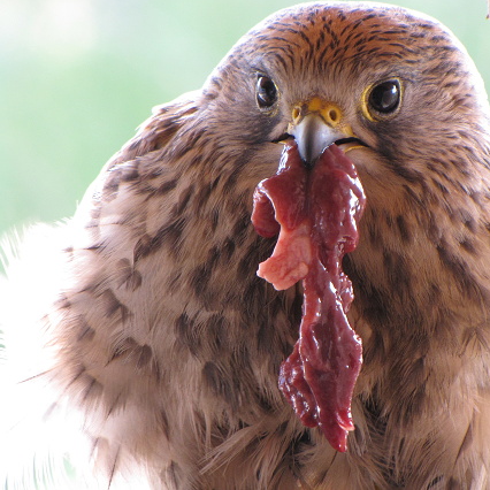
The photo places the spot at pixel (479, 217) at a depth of 28.6 cm.
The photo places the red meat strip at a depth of 26.1 cm.
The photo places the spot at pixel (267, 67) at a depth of 26.9 cm.
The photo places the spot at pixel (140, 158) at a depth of 29.9 cm.
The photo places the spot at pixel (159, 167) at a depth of 29.4 cm.
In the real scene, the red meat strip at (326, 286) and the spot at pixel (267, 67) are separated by 4.4 cm, point to point.
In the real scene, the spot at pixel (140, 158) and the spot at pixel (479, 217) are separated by 7.3 cm, point to point.
